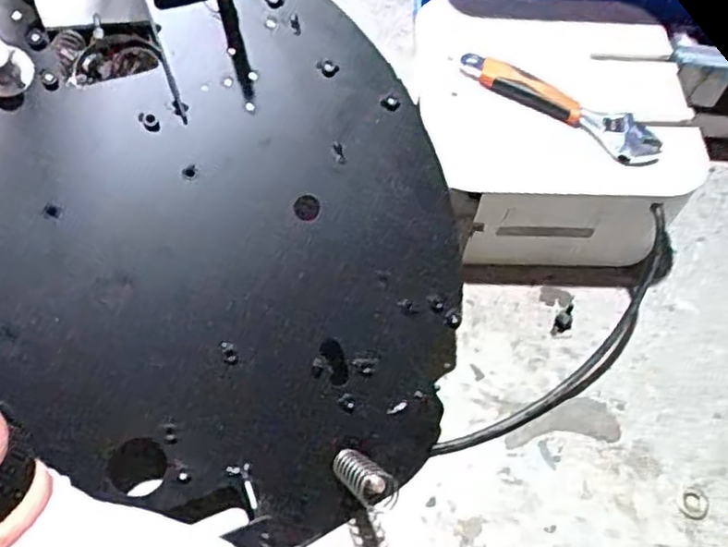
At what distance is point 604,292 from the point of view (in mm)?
653

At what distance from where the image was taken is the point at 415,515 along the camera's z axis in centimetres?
52.9

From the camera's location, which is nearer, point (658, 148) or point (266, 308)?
point (266, 308)

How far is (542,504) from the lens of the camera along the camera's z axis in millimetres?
543

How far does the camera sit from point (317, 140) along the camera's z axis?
0.542m

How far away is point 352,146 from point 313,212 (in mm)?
61

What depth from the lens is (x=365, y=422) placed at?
0.533 metres

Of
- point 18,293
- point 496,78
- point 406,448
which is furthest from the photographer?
point 496,78

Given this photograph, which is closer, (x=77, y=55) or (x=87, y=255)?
(x=87, y=255)

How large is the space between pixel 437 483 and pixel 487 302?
179mm

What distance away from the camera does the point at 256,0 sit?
1.789 ft

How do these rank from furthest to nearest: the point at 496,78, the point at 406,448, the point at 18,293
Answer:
the point at 496,78
the point at 406,448
the point at 18,293

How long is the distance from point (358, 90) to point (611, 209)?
0.236 meters

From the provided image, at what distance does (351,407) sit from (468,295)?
176mm

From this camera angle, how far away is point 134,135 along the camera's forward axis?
51.2 centimetres

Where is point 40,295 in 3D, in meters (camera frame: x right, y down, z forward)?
(-0.229, 0.015, 0.491)

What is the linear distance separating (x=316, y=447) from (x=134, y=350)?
151 mm

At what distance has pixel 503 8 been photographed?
0.696m

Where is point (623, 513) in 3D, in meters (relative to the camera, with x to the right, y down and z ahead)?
(0.203, 0.188, 0.546)

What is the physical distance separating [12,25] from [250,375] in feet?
0.999

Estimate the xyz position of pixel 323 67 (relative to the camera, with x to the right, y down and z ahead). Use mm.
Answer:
(-32, -162, 549)

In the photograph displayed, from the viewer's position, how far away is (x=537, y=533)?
0.531 meters
